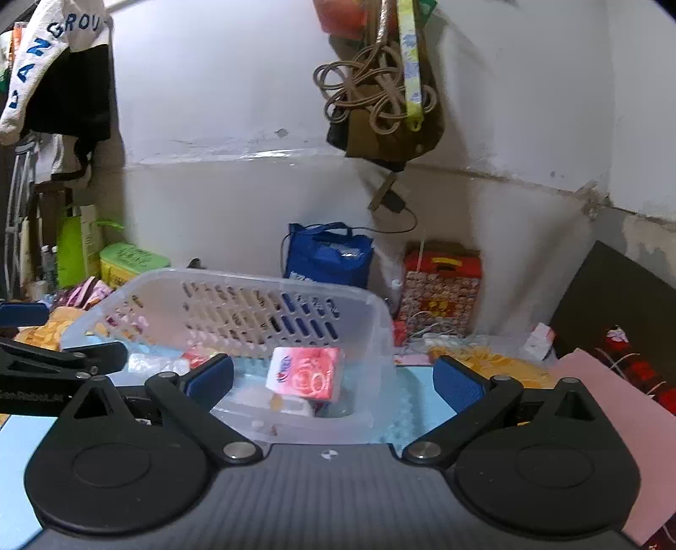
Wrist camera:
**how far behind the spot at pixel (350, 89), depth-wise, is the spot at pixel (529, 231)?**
Depth-wise, the spot at pixel (529, 231) exceeds the spot at pixel (350, 89) by 0.298 m.

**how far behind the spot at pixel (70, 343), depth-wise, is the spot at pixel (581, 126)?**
Depth-wise, the spot at pixel (581, 126) exceeds the spot at pixel (70, 343) by 0.562 m.

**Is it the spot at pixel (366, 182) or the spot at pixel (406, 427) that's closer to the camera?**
From the camera's viewpoint, the closer of the spot at pixel (366, 182) and the spot at pixel (406, 427) is the spot at pixel (406, 427).

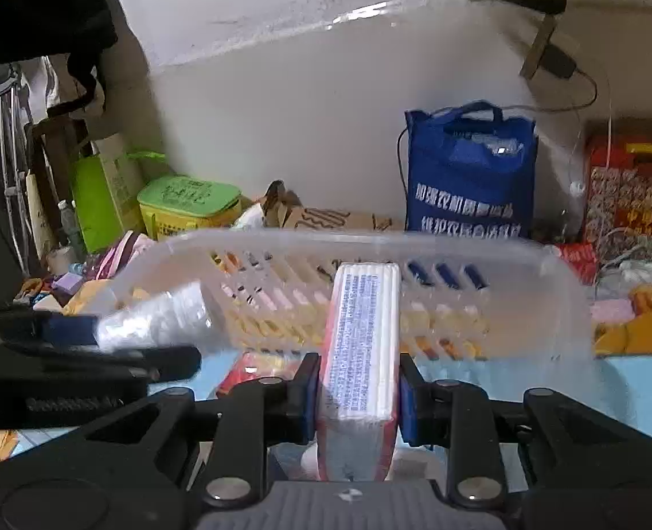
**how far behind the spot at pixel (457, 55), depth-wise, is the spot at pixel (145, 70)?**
Depth-wise, the spot at pixel (145, 70) exceeds the spot at pixel (457, 55) by 0.260 m.

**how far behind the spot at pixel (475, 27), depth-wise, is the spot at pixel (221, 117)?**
Depth-wise, the spot at pixel (221, 117) exceeds the spot at pixel (475, 27) by 0.317 m.

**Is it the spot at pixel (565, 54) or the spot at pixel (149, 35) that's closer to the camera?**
From the camera's viewpoint, the closer of the spot at pixel (565, 54) and the spot at pixel (149, 35) is the spot at pixel (565, 54).

